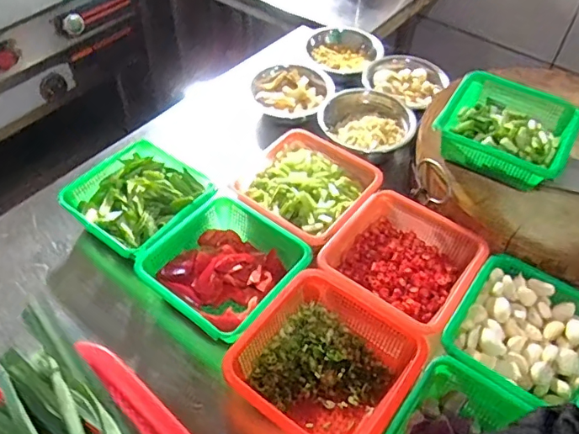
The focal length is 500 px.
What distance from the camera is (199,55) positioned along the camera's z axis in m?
1.671

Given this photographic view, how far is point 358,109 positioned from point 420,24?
79.9cm

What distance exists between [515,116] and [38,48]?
47.13 inches

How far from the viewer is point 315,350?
59.4cm

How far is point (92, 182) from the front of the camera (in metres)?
0.735

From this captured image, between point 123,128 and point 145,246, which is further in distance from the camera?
point 123,128

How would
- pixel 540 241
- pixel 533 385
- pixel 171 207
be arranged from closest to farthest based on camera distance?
pixel 533 385, pixel 540 241, pixel 171 207

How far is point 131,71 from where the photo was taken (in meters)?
1.690

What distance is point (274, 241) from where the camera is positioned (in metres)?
0.682

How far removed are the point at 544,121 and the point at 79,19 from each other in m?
1.179

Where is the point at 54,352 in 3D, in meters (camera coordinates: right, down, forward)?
(-0.218, 0.126, 0.466)

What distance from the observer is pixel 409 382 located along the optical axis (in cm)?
54.8

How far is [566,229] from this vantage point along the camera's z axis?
0.650 meters

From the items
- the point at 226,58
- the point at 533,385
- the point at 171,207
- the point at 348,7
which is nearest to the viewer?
the point at 533,385

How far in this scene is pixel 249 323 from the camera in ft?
1.935

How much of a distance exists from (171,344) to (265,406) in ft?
0.568

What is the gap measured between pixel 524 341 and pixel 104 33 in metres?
1.339

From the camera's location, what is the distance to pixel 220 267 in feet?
2.167

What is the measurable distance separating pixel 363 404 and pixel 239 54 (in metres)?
1.406

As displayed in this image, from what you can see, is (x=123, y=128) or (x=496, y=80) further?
(x=123, y=128)

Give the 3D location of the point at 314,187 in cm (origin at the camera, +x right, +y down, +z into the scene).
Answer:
(3.5, -4.1, 71.1)

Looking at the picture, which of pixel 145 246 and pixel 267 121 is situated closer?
pixel 145 246

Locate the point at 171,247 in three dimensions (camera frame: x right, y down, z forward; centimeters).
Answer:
(-15.5, 4.0, 66.2)
